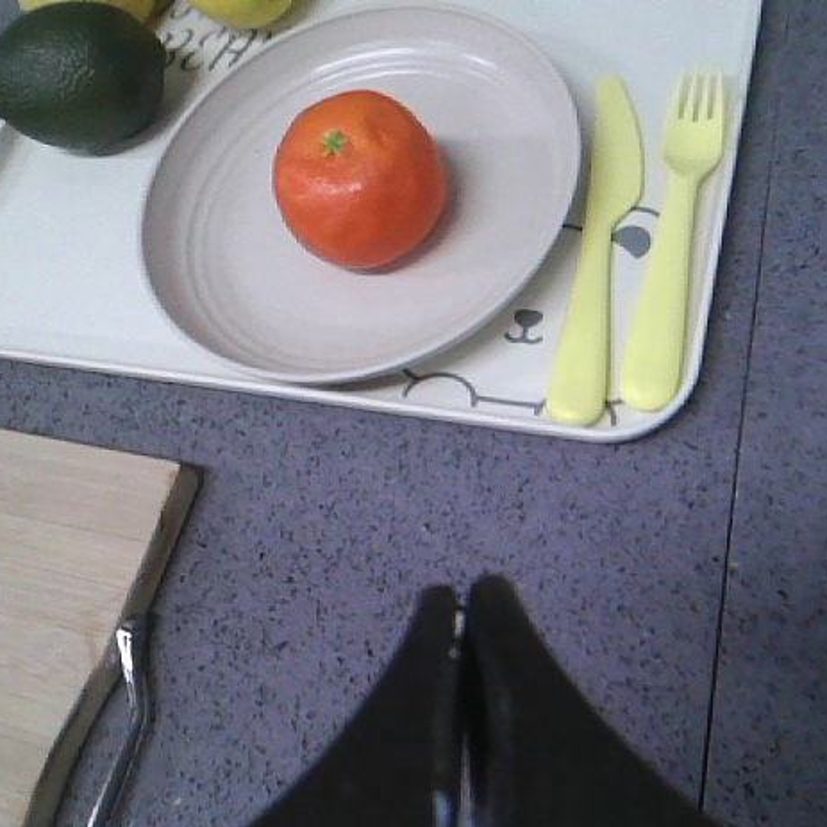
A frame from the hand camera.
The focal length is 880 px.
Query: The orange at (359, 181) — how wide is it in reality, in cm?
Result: 6.7 centimetres.
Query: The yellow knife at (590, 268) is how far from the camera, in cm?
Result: 36.3 centimetres.
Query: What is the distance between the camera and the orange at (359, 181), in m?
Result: 0.343 metres.
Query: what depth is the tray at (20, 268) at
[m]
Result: 0.441 metres.
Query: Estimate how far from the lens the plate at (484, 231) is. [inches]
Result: 15.2 inches.
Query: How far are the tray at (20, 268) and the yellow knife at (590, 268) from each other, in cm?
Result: 28.3 centimetres.
